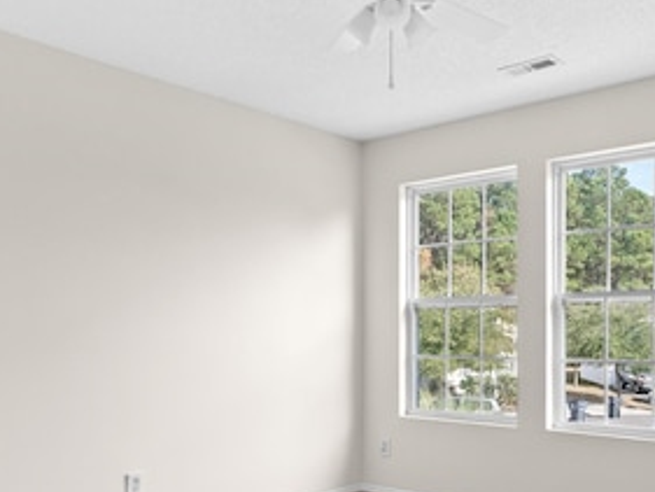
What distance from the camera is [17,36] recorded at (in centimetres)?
391

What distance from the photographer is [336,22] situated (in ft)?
11.8

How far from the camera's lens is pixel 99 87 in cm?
420

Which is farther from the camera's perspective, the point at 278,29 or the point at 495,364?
the point at 495,364

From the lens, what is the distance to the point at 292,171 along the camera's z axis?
5163mm

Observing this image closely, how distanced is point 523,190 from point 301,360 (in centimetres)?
183

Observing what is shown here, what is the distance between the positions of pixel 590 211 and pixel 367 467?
2427mm

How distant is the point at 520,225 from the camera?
4.68 metres

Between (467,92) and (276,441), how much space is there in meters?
2.48

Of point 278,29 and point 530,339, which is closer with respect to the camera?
point 278,29

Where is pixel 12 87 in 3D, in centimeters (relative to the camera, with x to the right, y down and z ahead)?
(-147, -73, 388)

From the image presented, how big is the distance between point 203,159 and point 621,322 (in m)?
2.62

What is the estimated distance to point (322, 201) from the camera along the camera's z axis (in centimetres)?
535

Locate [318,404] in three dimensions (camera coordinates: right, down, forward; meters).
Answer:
(-0.06, 1.10, 5.17)

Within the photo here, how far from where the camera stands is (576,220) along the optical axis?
14.9 feet

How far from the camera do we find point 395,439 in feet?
17.2

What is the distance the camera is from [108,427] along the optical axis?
13.3 ft

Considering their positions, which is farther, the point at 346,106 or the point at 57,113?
the point at 346,106

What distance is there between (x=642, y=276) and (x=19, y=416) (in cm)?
335

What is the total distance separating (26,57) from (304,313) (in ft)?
7.28

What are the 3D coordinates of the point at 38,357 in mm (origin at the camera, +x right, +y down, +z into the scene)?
(-1402, 561, 3834)
